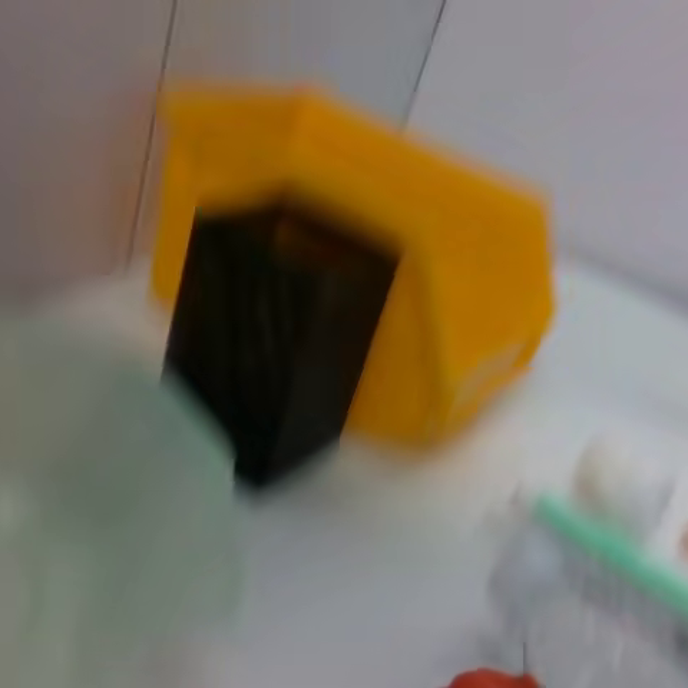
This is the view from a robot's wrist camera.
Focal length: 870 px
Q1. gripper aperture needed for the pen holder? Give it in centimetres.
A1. ~9.8 cm

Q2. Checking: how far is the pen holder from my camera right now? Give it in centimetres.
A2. ~38.0 cm

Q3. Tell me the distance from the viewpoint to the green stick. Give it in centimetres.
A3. ~41.7 cm

